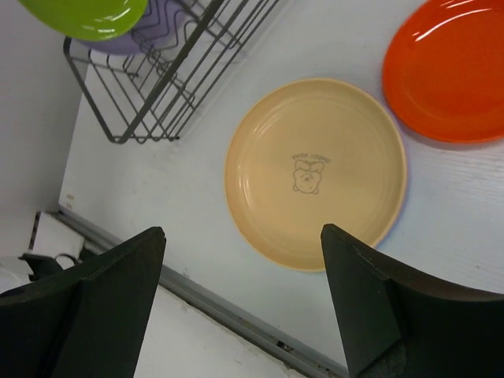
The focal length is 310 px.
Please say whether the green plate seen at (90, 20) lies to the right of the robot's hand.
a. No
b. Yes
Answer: a
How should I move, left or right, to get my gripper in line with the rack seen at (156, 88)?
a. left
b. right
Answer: a
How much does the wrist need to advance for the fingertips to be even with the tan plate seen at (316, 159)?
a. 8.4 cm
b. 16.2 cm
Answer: b
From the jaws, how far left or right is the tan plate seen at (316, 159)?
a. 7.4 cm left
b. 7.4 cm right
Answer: b
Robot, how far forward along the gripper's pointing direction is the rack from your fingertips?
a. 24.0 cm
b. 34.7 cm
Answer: a
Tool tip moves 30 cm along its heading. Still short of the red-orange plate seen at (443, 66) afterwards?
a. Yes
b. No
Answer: b
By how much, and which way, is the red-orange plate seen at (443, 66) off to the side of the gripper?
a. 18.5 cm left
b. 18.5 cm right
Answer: b
